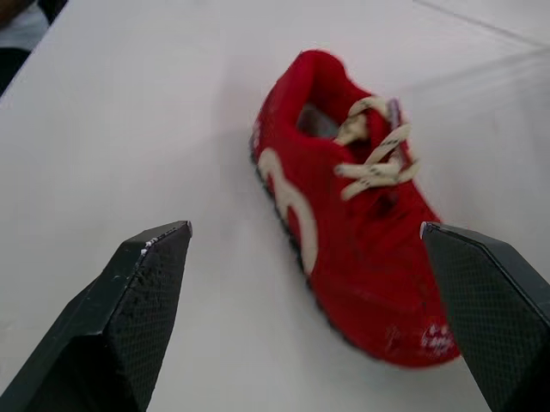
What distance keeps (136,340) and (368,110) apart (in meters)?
0.14

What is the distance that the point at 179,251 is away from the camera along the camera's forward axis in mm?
89

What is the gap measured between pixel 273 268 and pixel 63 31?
7.72 inches

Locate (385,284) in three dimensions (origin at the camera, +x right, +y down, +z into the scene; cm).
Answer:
(4.7, 3.6, 14.7)

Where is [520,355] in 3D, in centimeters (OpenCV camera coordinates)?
(4.5, 2.8, 6.1)

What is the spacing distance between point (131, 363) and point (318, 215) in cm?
10.6

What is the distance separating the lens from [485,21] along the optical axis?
31.8cm

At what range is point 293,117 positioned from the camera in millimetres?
164

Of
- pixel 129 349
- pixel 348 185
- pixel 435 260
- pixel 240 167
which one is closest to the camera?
pixel 129 349

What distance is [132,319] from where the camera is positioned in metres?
0.06

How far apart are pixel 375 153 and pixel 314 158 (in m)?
0.03

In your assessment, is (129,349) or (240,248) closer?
(129,349)

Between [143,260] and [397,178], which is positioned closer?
[143,260]

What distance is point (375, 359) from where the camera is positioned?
0.17m

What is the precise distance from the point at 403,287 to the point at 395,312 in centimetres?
1.1

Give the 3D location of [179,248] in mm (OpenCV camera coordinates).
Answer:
(-26, 12, 89)

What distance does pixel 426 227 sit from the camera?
10.2cm

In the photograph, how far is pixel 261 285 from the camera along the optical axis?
0.568 ft

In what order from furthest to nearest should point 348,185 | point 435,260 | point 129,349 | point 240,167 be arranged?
point 240,167 > point 348,185 > point 435,260 > point 129,349

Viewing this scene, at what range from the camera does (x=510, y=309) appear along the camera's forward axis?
0.210 feet

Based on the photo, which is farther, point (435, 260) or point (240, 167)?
point (240, 167)

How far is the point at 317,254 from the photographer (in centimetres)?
16.1
